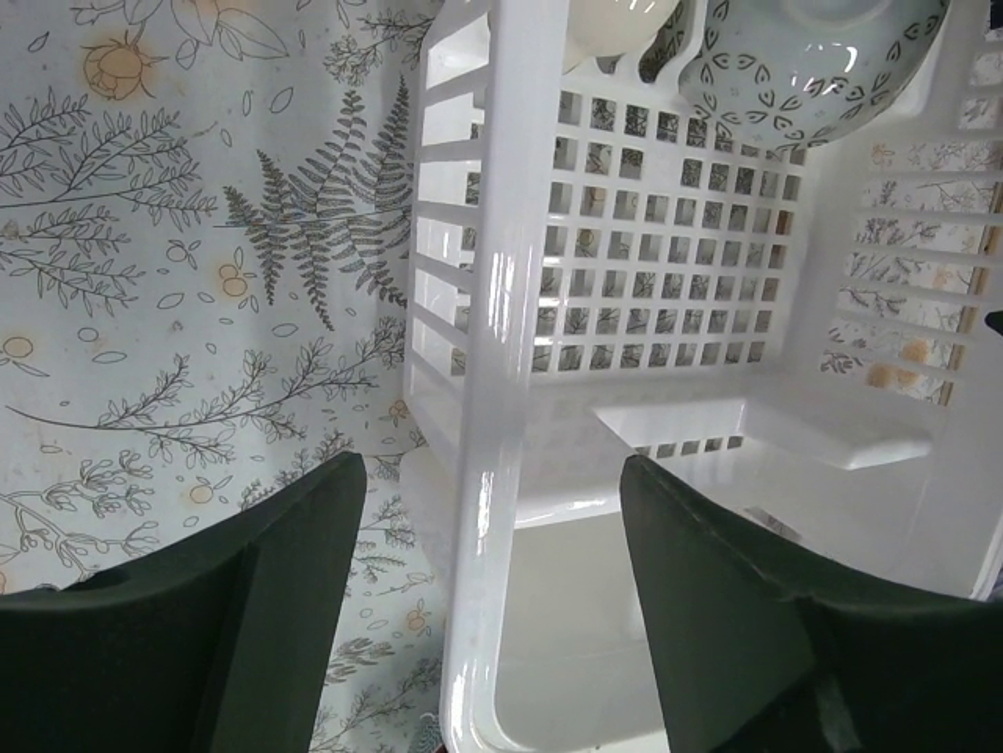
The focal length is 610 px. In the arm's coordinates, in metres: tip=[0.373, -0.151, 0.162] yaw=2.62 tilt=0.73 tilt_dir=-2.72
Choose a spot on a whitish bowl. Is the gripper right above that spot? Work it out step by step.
Whitish bowl: at (618, 24)
Where the gripper would land: (483, 457)
Error right in the image ≈ 0.083 m
Error up in the image ≈ 0.119 m
Image right, in the arm's axes = (cos(yaw), sin(yaw)) = (cos(2.62), sin(2.62)) = (-0.867, 0.498)
Image up, in the arm's axes = (-sin(yaw), cos(yaw)) = (-0.498, -0.867)
Move = error right × image right + error up × image up = 0.083 × (-0.867, 0.498) + 0.119 × (-0.498, -0.867) = (-0.131, -0.062) m
Goal = tip + move = (0.373, -0.151) + (-0.131, -0.062) = (0.242, -0.213) m
Length of the move = √((-0.131)² + (-0.062)²) = 0.145 m
Lined up (within 0.02 m)? 0.145 ≥ 0.02, so no
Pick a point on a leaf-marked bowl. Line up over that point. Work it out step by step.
Leaf-marked bowl: at (815, 63)
Where the gripper would land: (483, 457)
Error right in the image ≈ 0.176 m
Error up in the image ≈ 0.115 m
Image right, in the arm's axes = (cos(yaw), sin(yaw)) = (cos(2.62), sin(2.62)) = (-0.867, 0.498)
Image up, in the arm's axes = (-sin(yaw), cos(yaw)) = (-0.498, -0.867)
Move = error right × image right + error up × image up = 0.176 × (-0.867, 0.498) + 0.115 × (-0.498, -0.867) = (-0.210, -0.012) m
Goal = tip + move = (0.373, -0.151) + (-0.210, -0.012) = (0.163, -0.163) m
Length of the move = √((-0.210)² + (-0.012)²) = 0.210 m
Already lined up (within 0.02 m)? 0.210 ≥ 0.02, so no
